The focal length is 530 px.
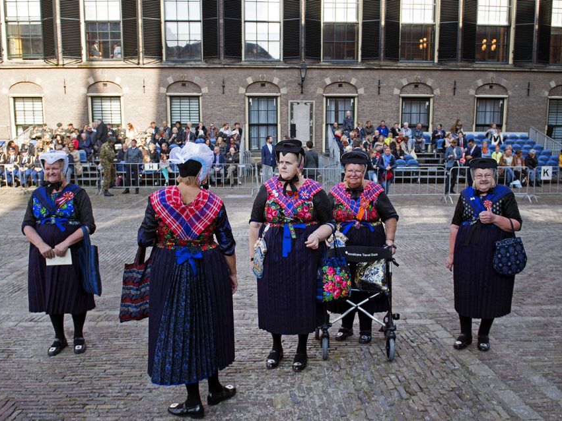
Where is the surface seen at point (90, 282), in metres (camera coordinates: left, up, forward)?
(1.75, -0.66, 4.83)

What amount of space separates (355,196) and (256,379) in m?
1.88

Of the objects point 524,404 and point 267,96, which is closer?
point 524,404

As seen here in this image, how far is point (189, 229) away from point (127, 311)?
35.7 inches

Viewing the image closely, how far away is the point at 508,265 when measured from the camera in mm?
4729

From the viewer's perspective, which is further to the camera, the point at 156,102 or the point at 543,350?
the point at 156,102

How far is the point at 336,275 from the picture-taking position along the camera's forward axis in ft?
14.8

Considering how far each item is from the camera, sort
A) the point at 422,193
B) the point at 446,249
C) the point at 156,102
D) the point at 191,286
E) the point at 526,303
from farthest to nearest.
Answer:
the point at 156,102
the point at 422,193
the point at 446,249
the point at 526,303
the point at 191,286

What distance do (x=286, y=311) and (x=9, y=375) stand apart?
2412 mm

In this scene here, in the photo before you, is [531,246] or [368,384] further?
[531,246]

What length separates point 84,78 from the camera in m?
21.3

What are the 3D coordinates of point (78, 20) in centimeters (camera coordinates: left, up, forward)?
(809, 762, 2106)

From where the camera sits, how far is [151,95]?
21.6 metres

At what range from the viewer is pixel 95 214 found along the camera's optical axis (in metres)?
12.7

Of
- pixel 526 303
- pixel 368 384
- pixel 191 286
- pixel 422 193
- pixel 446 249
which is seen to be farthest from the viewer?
pixel 422 193

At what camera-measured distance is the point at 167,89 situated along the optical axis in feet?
71.0

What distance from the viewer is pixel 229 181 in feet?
59.6

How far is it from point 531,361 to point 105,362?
378 centimetres

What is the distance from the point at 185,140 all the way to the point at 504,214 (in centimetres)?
1664

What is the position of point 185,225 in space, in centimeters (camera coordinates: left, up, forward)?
(66, -10, 365)

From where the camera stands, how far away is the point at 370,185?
16.5 ft

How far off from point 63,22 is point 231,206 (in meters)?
12.9

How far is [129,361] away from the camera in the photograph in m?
4.73
